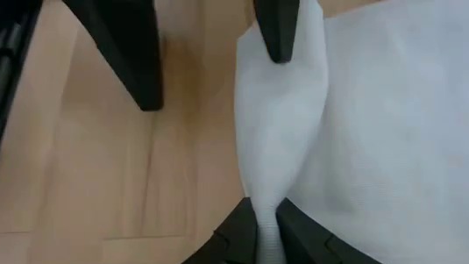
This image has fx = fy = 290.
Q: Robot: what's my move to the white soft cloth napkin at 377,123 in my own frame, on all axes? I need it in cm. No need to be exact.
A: right 4 centimeters; up 3 centimeters; back 0 centimeters
